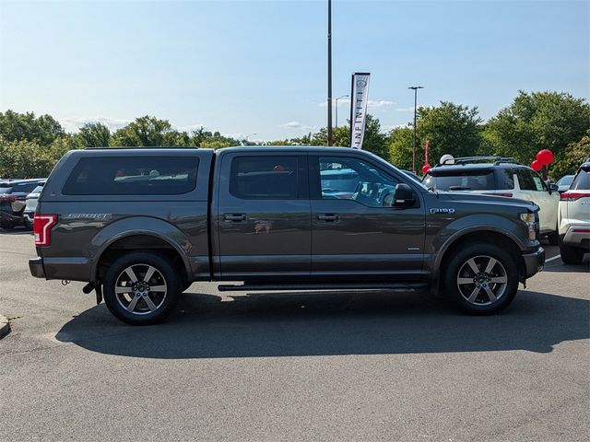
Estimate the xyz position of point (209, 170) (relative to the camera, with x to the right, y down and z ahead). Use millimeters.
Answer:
(-976, -575, 6168)

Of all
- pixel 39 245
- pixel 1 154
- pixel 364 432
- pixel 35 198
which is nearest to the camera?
pixel 364 432

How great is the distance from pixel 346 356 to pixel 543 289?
410 cm

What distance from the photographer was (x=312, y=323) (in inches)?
240

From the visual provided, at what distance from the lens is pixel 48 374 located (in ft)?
15.2

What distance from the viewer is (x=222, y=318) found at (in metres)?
6.44

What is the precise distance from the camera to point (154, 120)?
65000mm

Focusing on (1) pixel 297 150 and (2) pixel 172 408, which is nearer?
(2) pixel 172 408

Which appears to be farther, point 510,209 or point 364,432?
point 510,209

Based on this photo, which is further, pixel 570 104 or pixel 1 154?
pixel 570 104

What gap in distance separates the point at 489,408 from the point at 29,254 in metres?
11.2

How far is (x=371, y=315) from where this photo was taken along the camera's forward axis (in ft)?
21.1

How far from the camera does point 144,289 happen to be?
20.0ft

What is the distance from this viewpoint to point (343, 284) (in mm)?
6168

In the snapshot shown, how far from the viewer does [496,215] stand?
623cm

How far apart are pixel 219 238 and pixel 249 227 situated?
0.35 meters

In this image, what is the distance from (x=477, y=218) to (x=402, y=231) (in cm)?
90

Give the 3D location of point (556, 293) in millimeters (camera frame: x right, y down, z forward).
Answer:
(3591, 994, 7406)

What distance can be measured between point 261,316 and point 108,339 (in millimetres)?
1766

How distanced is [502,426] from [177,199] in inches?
158

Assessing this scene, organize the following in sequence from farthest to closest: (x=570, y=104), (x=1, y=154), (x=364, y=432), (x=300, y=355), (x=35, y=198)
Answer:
(x=570, y=104)
(x=1, y=154)
(x=35, y=198)
(x=300, y=355)
(x=364, y=432)

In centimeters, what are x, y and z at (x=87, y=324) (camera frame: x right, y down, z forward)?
(-242, 121, 627)

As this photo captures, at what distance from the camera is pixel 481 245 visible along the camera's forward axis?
6.23 metres
